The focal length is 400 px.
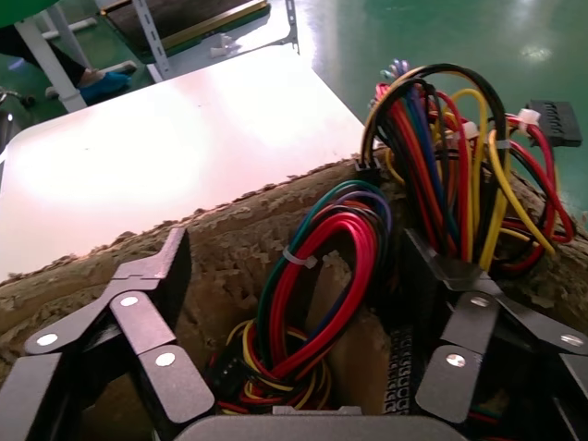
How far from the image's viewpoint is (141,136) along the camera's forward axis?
0.640 m

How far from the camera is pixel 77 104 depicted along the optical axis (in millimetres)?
1210

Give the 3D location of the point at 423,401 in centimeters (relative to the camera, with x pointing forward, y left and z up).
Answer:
(7.6, -2.4, -3.4)

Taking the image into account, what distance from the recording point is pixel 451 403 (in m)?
0.076

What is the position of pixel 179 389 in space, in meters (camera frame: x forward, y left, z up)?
(0.077, 0.022, -0.033)

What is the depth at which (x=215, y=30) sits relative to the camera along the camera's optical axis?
133.7 cm

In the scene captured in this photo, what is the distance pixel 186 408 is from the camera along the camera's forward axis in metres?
0.072

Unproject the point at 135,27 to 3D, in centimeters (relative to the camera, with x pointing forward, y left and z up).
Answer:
(136.2, 55.0, 67.0)

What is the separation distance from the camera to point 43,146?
65.1cm

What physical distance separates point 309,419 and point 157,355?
37mm

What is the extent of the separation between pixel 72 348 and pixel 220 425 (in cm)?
4.6

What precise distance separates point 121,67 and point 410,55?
1379 millimetres

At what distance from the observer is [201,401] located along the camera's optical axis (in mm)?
74

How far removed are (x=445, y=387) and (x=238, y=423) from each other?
0.041 meters

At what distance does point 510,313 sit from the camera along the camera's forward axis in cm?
10.6

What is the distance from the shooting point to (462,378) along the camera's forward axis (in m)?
0.082
